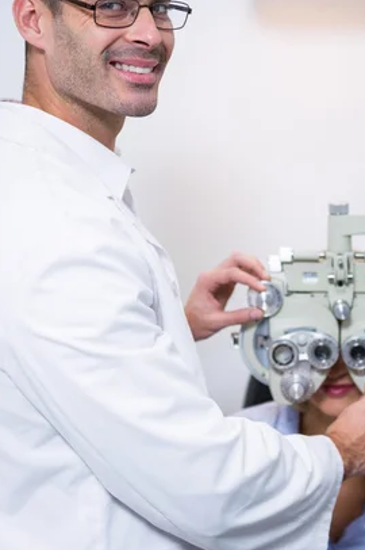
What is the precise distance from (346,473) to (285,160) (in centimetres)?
85

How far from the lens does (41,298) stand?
1135 mm

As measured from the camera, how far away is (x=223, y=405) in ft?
7.08

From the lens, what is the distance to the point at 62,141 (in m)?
1.33

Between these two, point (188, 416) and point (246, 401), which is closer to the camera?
point (188, 416)

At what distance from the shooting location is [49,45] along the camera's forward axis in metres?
1.36

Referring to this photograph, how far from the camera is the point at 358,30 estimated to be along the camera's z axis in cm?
196

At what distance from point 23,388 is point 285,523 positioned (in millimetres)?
377

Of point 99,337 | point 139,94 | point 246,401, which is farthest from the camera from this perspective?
point 246,401

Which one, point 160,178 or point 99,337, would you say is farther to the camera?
point 160,178

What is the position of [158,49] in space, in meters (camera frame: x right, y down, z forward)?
(-0.03, -0.31, 1.38)

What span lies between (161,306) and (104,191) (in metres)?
0.17

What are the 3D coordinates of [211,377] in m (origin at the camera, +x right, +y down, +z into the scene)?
(0.06, 0.22, 2.15)

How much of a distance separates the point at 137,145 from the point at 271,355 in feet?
2.66

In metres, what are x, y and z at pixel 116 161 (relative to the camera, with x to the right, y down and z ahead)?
(-0.09, -0.16, 1.40)

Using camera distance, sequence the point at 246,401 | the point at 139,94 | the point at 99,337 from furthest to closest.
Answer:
the point at 246,401
the point at 139,94
the point at 99,337

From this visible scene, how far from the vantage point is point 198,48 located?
202 cm

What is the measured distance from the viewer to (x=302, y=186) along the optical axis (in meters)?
2.03

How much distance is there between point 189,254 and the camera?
211 centimetres

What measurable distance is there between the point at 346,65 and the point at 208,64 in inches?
11.0

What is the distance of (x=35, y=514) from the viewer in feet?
4.05

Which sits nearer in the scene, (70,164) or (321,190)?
(70,164)

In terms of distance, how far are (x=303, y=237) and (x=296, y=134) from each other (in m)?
0.21
